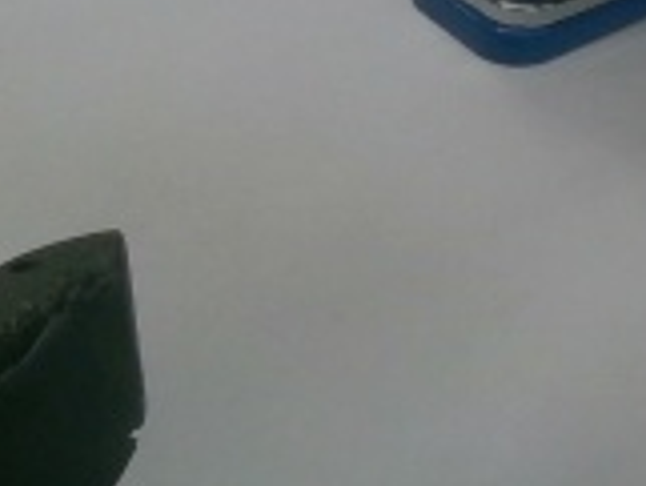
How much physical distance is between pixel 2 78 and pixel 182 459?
14.0cm

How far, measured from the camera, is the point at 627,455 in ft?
0.522

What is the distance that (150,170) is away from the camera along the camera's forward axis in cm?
22.5

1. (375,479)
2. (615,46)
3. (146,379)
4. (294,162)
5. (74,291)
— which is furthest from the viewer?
(615,46)

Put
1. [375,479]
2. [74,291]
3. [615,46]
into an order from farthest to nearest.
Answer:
[615,46]
[375,479]
[74,291]

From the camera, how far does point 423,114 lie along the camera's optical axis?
0.768ft

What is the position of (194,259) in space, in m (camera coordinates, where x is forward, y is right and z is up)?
(0.203, -0.028, -0.003)

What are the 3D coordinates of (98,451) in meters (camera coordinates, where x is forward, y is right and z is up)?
(0.086, -0.021, -0.020)

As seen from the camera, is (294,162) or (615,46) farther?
(615,46)

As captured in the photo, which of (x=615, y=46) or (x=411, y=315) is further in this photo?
(x=615, y=46)

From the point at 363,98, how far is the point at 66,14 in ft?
0.337

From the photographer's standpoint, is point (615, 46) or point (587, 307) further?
point (615, 46)

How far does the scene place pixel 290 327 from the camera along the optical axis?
187mm

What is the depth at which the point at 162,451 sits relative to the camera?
169 mm

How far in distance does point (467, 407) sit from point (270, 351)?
4.2 cm

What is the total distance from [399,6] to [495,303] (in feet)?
0.406

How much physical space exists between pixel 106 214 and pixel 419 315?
80 millimetres

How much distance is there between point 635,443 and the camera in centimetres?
16.1

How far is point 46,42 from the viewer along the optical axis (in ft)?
0.885

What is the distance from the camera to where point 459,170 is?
217mm

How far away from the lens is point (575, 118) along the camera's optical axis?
228mm

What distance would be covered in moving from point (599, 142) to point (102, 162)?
12.7cm

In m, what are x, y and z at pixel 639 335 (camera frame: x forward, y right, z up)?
(0.177, 0.067, -0.020)
